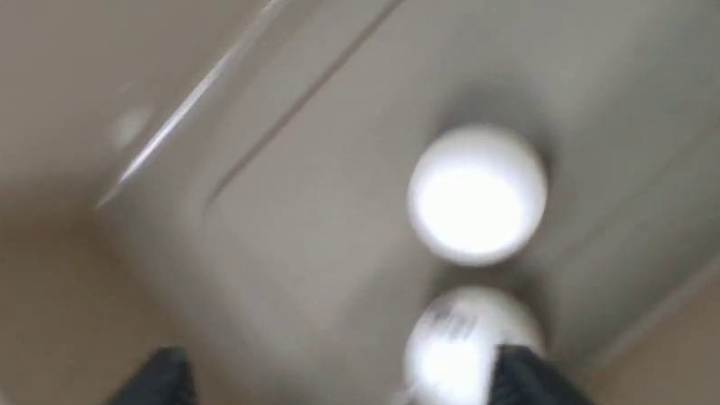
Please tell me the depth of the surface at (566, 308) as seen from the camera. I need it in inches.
9.9 inches
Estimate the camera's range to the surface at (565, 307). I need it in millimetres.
251 millimetres
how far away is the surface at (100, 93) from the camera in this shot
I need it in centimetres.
25.3 centimetres
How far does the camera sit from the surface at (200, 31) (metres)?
0.266 metres
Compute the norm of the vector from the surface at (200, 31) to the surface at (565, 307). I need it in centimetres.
14.6 centimetres
